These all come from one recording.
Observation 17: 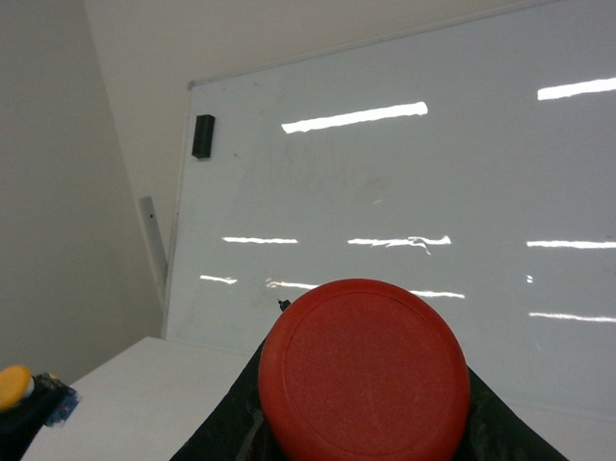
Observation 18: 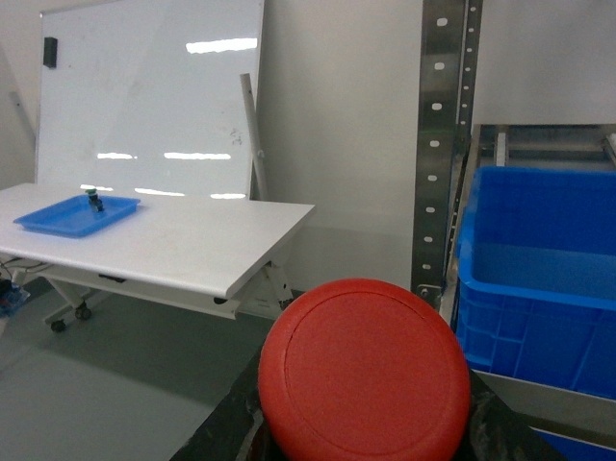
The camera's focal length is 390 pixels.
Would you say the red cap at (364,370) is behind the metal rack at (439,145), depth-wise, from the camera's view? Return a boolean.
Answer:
False
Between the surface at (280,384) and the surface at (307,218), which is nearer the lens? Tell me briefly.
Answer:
Should be the surface at (280,384).
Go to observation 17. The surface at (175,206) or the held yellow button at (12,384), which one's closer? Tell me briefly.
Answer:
That's the held yellow button at (12,384).
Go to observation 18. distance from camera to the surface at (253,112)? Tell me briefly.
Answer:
Somewhere near 1.239 meters.
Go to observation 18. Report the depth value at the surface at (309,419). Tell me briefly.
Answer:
Roughly 0.063 meters.
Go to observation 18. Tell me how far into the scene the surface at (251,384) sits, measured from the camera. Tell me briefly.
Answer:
Close to 0.072 meters.
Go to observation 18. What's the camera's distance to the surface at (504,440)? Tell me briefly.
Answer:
Close to 0.062 meters.
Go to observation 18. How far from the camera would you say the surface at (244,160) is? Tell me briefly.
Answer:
About 1.332 meters.
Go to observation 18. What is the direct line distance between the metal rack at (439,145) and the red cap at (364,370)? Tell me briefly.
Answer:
roughly 0.525 meters
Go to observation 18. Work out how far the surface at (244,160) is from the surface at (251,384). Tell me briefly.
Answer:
Just about 1.316 meters.
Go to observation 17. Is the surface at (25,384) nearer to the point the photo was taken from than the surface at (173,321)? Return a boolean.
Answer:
True
